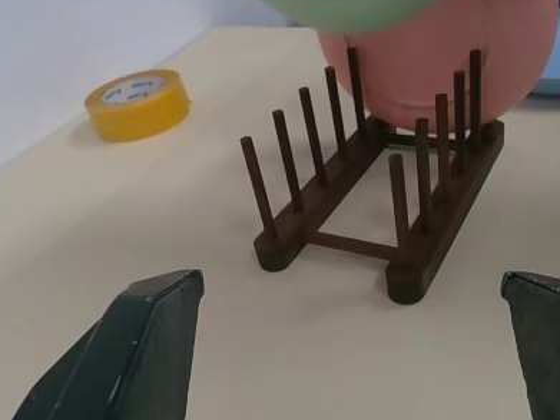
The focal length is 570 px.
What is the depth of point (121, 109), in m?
0.561
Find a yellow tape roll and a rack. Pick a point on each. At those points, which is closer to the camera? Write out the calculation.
Yellow tape roll: at (138, 103), depth ≈ 56.4 cm
Rack: at (375, 195), depth ≈ 42.5 cm
Depths: 42.5 < 56.4
Answer: rack
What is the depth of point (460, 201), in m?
0.365
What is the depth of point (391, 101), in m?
0.430
